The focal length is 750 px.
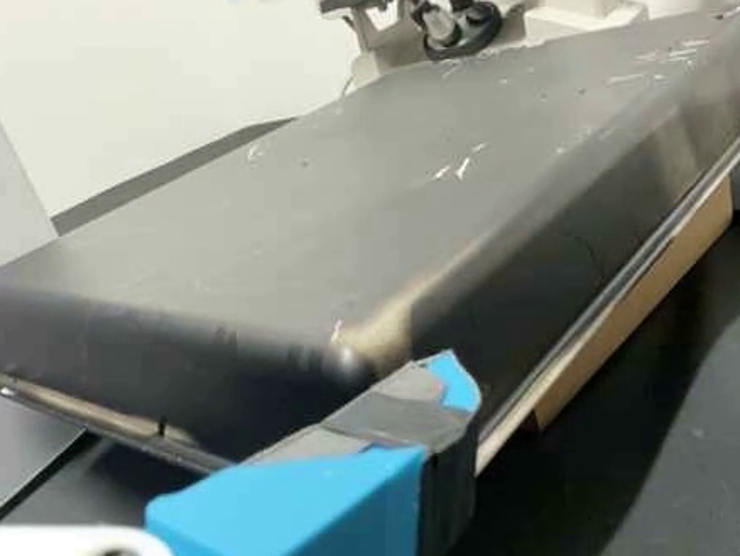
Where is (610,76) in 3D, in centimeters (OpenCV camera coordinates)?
(10.9, -9.1, 35.3)

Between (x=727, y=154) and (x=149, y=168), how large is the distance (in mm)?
1021

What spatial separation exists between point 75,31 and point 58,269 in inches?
35.38

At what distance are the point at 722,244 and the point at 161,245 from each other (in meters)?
0.292

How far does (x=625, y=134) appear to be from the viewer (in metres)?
0.289

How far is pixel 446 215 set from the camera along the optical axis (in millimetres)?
251

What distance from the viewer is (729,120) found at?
0.354 metres

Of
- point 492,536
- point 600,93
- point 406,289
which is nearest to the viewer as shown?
point 406,289

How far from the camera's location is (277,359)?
0.205 meters

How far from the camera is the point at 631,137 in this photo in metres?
0.289

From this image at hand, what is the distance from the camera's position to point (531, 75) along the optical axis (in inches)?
16.05

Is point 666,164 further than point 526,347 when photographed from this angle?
Yes

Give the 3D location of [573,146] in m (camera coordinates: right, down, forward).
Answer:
(0.073, -0.048, 0.279)

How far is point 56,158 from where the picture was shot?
1105 millimetres

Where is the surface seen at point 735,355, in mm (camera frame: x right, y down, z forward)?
(152, 33, 324)

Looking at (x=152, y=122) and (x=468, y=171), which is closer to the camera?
(x=468, y=171)

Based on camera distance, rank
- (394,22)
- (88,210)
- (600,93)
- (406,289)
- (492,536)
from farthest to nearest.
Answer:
1. (88,210)
2. (394,22)
3. (600,93)
4. (492,536)
5. (406,289)

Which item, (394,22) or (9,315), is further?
(394,22)

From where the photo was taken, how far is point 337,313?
206mm

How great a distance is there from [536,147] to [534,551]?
0.480 feet

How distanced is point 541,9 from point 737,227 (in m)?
0.285

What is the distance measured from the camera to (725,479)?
0.266 m

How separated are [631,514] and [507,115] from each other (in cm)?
17.7
